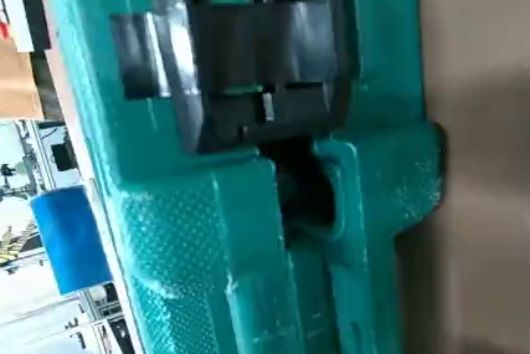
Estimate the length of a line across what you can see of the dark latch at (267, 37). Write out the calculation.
Actual span ≈ 5.5 cm
Endpoints: (115, 54), (355, 28)
Span in pixels = √((355 - 115)² + (54 - 28)²) = 241 px
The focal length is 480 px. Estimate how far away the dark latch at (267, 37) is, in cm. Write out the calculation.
Depth = focal length × actual span / span in pixels = 480 × 5.5 / 241 = 11.0 cm
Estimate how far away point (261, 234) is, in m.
0.121
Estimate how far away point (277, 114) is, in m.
0.114
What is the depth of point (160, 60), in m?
0.106
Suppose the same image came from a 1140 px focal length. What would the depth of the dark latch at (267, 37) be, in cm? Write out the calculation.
Depth = focal length × actual span / span in pixels = 1140 × 5.5 / 241 = 26.0 cm
